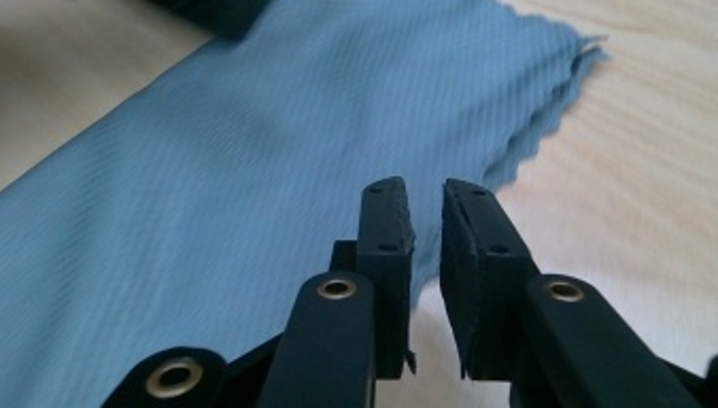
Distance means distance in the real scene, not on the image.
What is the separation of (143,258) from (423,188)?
0.291ft

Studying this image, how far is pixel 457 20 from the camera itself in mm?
192

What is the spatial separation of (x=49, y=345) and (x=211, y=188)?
0.062 m

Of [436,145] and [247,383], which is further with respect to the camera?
[436,145]

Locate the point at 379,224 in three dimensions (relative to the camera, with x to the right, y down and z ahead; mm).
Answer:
(4, 4, 82)

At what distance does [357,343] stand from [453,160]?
0.105 meters

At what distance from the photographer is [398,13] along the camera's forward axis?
197 millimetres

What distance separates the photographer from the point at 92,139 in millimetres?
170

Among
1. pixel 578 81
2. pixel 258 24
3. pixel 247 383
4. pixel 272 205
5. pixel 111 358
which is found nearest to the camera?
pixel 247 383

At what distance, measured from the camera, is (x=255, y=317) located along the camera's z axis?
0.130 m

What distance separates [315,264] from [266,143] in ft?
0.164

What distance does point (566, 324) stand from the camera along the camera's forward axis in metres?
0.060

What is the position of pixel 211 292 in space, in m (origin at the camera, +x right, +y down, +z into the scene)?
(-0.042, 0.025, 0.135)

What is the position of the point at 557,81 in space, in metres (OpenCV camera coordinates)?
(0.075, -0.046, 0.170)

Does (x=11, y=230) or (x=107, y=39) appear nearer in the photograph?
(x=11, y=230)

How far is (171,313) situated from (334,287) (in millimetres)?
81

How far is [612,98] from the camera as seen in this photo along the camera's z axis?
0.538ft

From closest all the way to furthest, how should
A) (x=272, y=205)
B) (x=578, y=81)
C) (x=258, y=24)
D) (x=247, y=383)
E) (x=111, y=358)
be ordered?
(x=247, y=383) → (x=111, y=358) → (x=272, y=205) → (x=578, y=81) → (x=258, y=24)

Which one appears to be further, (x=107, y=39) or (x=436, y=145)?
(x=107, y=39)

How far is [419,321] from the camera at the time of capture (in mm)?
126

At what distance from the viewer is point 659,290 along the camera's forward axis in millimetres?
125

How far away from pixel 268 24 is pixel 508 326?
0.169 meters

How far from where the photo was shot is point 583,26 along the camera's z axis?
0.186 metres
